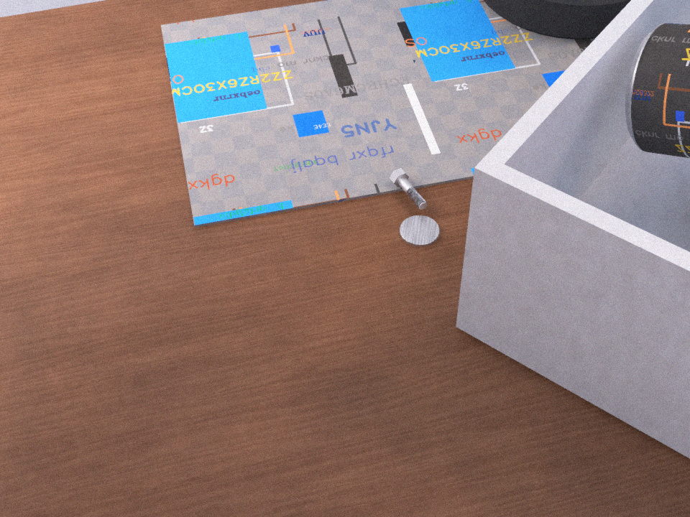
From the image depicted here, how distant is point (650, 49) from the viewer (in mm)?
468

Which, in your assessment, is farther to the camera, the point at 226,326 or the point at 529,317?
the point at 226,326

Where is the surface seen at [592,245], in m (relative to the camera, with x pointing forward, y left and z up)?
(0.410, -0.106, 0.006)

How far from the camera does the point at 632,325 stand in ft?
1.402

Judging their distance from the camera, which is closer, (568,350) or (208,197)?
(568,350)

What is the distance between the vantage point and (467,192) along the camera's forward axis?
585 mm

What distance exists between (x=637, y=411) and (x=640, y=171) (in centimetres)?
18.1

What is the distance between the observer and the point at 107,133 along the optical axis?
2.053ft

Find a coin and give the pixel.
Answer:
(419, 230)

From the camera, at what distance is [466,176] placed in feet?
1.939

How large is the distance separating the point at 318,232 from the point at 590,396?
7.25 inches

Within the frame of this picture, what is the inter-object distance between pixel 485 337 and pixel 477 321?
0.036ft

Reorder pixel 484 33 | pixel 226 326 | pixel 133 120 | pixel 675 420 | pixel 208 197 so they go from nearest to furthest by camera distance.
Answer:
1. pixel 675 420
2. pixel 226 326
3. pixel 208 197
4. pixel 133 120
5. pixel 484 33

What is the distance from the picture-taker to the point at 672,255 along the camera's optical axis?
0.390m

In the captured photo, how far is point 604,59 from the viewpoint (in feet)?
1.578

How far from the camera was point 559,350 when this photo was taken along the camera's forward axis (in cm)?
47.3

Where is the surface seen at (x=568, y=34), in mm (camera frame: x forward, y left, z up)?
(671, -157, 157)

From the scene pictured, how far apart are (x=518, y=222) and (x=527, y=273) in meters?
0.032
